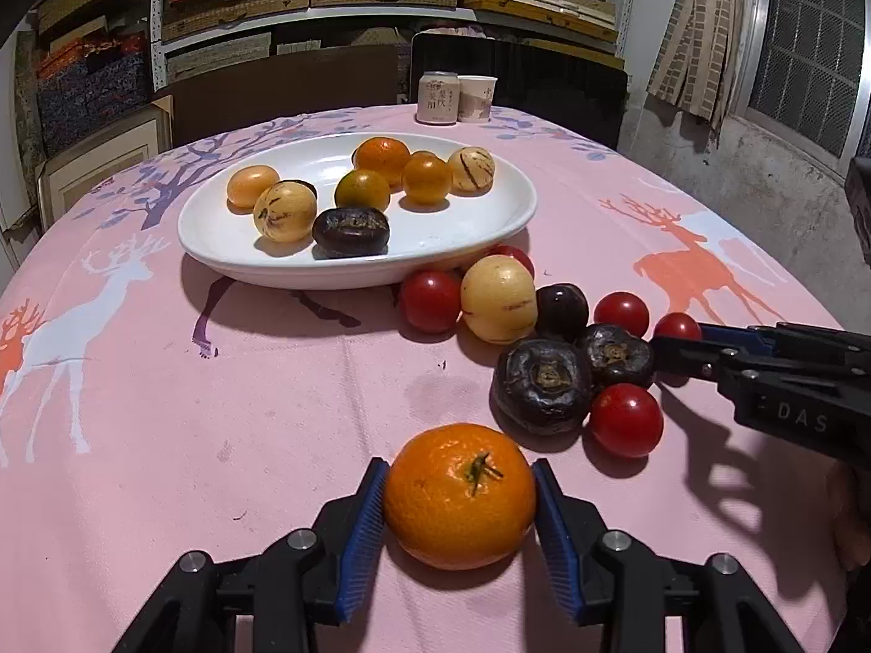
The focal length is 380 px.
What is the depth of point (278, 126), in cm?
47.0
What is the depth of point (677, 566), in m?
0.068
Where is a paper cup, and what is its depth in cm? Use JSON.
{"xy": [475, 87], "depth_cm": 47.3}
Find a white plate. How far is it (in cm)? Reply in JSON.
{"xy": [223, 239], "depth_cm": 21.0}
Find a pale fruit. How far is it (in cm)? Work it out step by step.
Position in the image: (499, 308)
Endpoints: (461, 304), (535, 295)
Size in the image = √((535 − 461)² + (304 − 295)²) = 75 px
Physical size ≈ 3.3 cm
Depth = focal length × physical size ÷ size in the image = 380 × 3.3 ÷ 75 = 16.7 cm
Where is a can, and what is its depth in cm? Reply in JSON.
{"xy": [438, 100], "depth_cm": 46.4}
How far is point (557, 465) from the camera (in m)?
0.141
